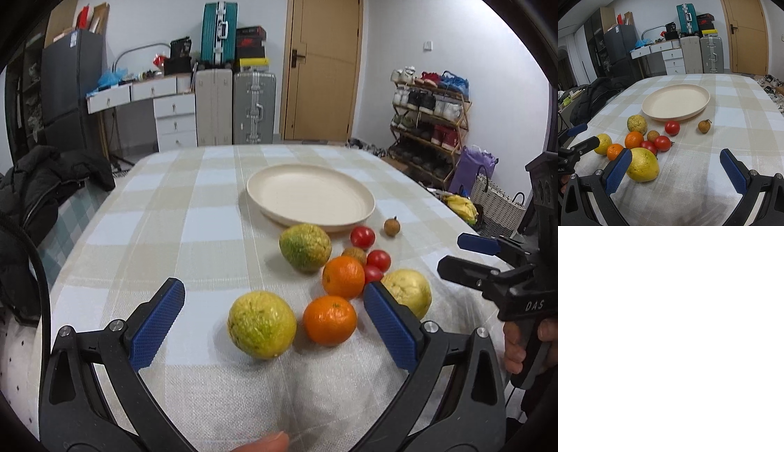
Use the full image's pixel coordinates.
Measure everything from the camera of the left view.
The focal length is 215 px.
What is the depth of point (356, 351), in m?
0.141
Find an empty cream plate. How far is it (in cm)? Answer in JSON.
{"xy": [311, 198], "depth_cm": 33.7}
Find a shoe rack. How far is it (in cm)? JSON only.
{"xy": [429, 114], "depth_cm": 111.2}
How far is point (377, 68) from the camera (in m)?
1.746
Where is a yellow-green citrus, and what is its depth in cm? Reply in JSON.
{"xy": [261, 325], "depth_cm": 11.9}
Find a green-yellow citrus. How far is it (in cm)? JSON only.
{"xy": [305, 247], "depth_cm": 19.1}
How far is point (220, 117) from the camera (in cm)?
155.2
